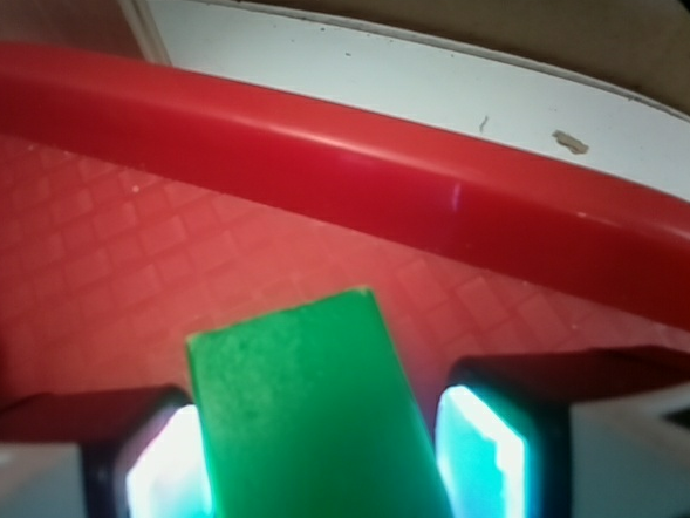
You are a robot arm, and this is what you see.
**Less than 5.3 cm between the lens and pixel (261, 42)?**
no

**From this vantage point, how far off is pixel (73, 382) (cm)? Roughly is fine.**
About 8 cm.

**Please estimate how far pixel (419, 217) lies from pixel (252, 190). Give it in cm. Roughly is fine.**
Roughly 4 cm.

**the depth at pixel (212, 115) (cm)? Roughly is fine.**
Somewhere near 8 cm.

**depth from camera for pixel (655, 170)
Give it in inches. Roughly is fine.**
I'd estimate 4 in.

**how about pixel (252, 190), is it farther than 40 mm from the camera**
yes

